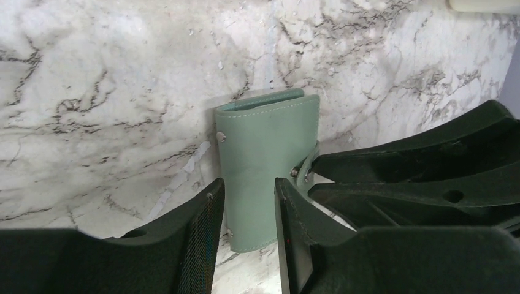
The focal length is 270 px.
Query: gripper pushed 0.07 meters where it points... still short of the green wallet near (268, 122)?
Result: No
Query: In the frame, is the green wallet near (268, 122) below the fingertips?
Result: No
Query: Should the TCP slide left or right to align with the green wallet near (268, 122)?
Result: right
